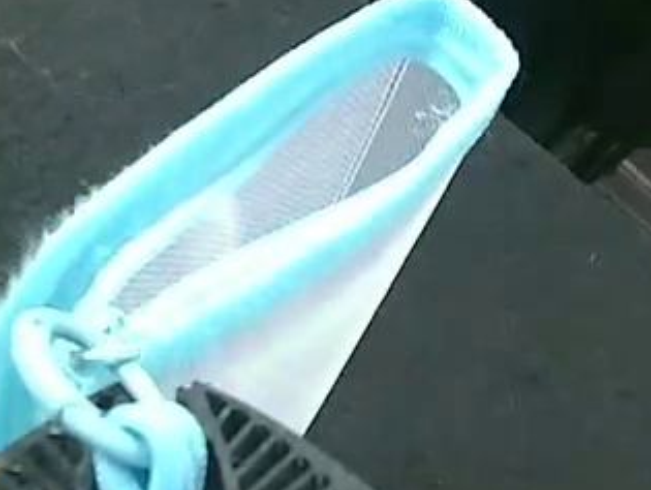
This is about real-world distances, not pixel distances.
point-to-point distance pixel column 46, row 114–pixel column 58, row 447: 31.6 centimeters
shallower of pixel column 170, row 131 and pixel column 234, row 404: pixel column 234, row 404
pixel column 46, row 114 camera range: 40.2 centimeters
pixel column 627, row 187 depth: 138.7 centimeters
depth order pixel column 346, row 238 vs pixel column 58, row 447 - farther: pixel column 346, row 238
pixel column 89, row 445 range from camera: 11.3 centimeters
